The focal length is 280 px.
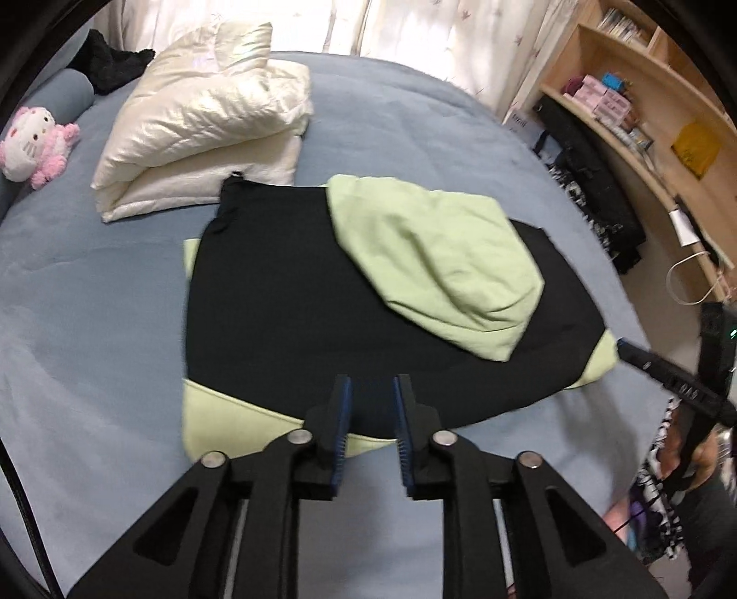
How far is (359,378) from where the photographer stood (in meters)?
0.227

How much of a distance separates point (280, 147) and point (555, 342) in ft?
1.446

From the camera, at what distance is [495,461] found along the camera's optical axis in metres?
0.069

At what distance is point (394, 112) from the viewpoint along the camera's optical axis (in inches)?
21.93

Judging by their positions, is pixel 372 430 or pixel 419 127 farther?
pixel 419 127

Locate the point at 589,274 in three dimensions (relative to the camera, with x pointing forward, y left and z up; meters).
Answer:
(0.462, -0.470, 0.079)

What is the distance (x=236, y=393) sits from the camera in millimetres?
191

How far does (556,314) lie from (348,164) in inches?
15.06

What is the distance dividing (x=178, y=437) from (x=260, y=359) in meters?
0.100

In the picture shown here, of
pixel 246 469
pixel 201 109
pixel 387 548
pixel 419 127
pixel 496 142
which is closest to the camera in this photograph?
pixel 246 469

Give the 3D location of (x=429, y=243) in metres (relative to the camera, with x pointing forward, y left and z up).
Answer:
(0.276, -0.063, 0.069)

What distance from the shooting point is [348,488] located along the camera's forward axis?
0.190m

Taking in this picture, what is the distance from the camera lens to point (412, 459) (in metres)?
0.071

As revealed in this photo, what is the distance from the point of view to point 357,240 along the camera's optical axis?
0.281 meters

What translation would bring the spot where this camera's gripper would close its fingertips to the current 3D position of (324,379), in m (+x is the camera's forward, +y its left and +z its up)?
(0.087, 0.033, -0.018)

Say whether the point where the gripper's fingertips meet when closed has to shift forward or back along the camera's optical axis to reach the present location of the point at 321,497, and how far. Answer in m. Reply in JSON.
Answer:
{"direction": "back", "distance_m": 0.064}

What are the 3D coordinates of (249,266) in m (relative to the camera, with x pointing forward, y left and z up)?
(0.253, 0.112, 0.043)

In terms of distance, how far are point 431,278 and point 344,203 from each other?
0.430 feet

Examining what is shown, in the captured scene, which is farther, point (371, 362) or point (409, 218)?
point (409, 218)

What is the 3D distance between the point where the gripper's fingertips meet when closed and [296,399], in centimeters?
9.4

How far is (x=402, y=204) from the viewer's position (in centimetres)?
31.4

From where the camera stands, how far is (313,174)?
14.52 inches

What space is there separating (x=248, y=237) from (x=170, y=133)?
163mm

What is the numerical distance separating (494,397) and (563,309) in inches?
8.42

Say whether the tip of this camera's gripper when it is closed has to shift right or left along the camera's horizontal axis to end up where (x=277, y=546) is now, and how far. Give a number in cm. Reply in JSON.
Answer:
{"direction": "left", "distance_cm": 1.7}

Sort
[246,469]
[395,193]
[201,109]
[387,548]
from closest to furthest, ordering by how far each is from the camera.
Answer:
[246,469] → [387,548] → [201,109] → [395,193]
